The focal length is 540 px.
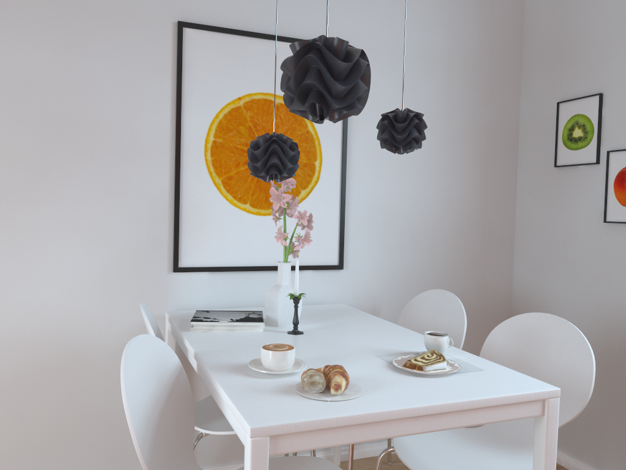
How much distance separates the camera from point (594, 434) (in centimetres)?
250

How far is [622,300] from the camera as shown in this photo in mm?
2376

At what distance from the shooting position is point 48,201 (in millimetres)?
2125

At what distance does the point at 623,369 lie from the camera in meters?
2.37

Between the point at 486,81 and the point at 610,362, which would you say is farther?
the point at 486,81

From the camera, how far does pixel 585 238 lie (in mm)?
2550

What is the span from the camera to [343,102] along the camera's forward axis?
5.61 feet

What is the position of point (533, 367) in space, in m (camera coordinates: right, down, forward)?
(0.83, 0.48, 1.89)

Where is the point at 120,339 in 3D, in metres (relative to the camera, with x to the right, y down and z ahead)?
(-0.73, 0.46, 2.25)

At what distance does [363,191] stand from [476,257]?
76 centimetres

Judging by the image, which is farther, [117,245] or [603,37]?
[603,37]

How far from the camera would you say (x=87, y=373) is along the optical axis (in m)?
2.21

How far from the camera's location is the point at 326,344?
1.78 meters

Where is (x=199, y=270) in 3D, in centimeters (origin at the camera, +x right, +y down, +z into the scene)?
(-42, 18, 234)

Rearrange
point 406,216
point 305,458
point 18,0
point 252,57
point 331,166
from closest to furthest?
1. point 305,458
2. point 18,0
3. point 252,57
4. point 331,166
5. point 406,216

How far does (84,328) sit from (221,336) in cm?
69

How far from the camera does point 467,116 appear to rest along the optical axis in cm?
283

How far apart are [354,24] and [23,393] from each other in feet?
7.05

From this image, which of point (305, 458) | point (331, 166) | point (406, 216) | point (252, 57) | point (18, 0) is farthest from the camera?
point (406, 216)

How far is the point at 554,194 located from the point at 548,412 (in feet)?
5.31

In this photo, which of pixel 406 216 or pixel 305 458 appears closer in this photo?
pixel 305 458

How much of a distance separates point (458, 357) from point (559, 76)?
1.75 metres

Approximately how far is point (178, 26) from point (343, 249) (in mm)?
1223
